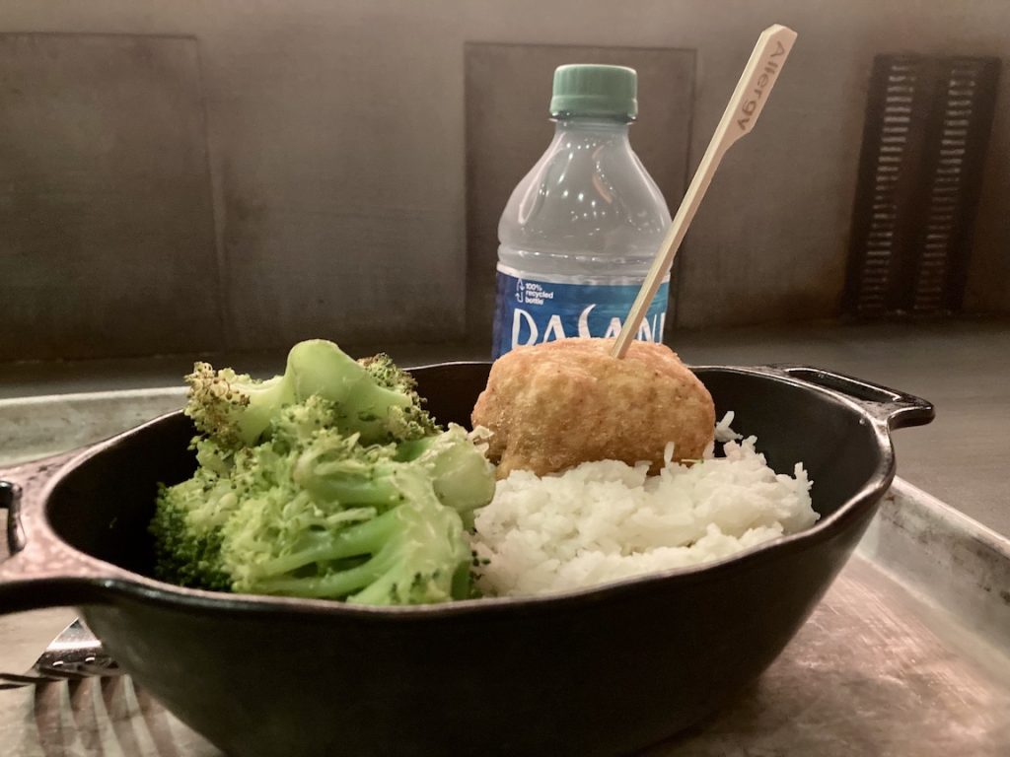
Question: The steamed broccoli seen at (324, 494) — how wide is it in reality? [cm]
Answer: ~8.0 cm.

Question: Please give distance of the wooden skewer seen at (710, 161) from the steamed broccoli seen at (324, 494). [cm]
Answer: ~15.3 cm.

Question: Give me the longest visible dimension of the breaded nugget seen at (591, 407). [cm]
Answer: ~7.0 cm.

Question: Let me know the depth of the green bottle cap. [cm]
Answer: ~45.2 cm.

Question: What's the distance from my viewpoint to the breaded nugget seen at (591, 407)? [cm]
Answer: ~35.9 cm.

Question: Q: distance between the breaded nugget seen at (591, 407) and the green bottle cap seen at (595, 91)? [cm]
Answer: ~14.7 cm.

Question: Please estimate the real-world length of the green bottle cap, taking its longest visible dimension. [cm]
Answer: ~3.1 cm.

